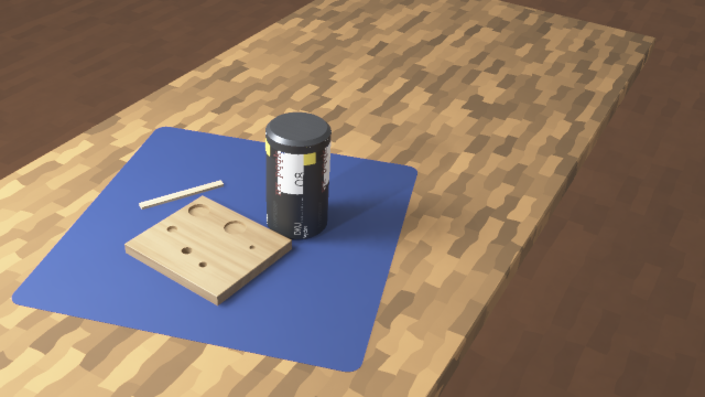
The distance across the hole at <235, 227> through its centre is 2.4 centimeters.
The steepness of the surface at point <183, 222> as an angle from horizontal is 1 degree.
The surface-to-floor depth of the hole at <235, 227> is 0.3 centimeters.
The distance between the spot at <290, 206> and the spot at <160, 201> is 16.4 centimeters.
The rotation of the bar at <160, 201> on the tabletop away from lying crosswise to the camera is 32 degrees.
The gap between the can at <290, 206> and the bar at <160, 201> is 7.7 centimeters.
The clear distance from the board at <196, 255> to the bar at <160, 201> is 2.1 centimeters.
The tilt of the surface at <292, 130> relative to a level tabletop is 0 degrees.
